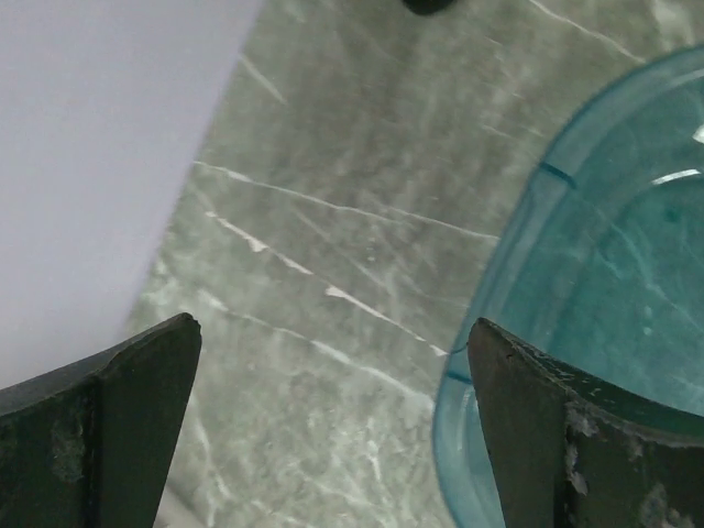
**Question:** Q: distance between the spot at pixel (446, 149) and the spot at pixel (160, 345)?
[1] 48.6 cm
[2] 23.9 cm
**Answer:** 2

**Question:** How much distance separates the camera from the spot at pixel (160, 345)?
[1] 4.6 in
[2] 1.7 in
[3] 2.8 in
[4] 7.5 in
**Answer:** 1

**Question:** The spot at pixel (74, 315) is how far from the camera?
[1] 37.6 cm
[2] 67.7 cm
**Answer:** 1

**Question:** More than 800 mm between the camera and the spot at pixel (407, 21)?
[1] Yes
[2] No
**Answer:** 2

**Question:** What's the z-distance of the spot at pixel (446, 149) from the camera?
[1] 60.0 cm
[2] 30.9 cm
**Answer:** 2

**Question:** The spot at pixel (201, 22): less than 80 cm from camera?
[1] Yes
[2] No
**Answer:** 1

